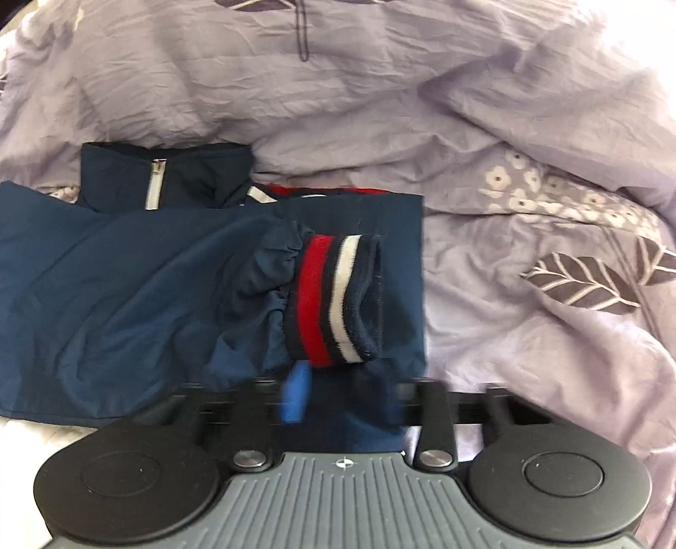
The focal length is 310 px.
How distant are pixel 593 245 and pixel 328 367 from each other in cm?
24.1

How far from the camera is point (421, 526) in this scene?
3.8 centimetres

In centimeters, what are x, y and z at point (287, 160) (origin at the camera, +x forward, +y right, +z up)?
(27.3, -5.1, 11.7)

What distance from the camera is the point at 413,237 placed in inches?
8.92

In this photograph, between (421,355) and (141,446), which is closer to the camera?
(141,446)

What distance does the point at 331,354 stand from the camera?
0.155 meters

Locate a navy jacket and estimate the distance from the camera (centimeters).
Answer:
[127,274], 20.2 centimeters

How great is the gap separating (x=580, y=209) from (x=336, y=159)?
230mm

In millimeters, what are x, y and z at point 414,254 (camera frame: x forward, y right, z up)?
(218, 50, 23)

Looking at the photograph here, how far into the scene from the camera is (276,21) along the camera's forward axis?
17.0 cm

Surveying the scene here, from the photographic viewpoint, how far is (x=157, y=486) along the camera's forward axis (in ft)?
0.137

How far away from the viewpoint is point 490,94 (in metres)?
0.212

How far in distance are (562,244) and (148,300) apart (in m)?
0.335

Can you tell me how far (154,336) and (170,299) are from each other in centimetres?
3.0

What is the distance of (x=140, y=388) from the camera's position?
15.7 centimetres

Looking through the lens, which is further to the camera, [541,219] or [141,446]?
[541,219]

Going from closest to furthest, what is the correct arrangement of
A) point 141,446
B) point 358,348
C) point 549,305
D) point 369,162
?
point 141,446 < point 358,348 < point 549,305 < point 369,162

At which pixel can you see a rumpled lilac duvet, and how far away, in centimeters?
(507, 316), 22.3 centimeters

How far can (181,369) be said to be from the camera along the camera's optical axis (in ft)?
0.559
